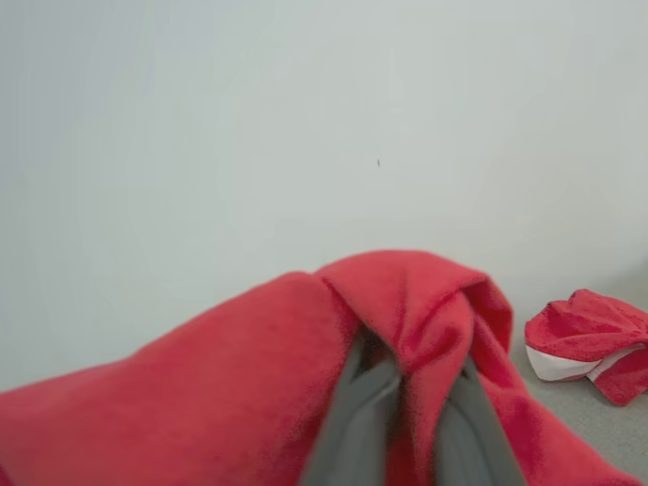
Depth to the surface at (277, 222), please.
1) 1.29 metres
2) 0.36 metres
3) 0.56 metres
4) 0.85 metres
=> 3
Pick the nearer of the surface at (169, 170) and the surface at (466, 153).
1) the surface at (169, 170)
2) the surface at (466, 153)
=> 1
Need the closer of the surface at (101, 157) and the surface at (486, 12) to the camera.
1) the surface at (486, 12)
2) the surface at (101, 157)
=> 2
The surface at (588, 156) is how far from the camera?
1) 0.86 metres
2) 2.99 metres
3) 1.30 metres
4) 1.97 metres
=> 1
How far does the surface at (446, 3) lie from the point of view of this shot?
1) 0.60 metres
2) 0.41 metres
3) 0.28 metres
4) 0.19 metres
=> 1
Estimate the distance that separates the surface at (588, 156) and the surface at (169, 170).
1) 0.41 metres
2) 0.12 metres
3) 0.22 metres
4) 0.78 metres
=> 4
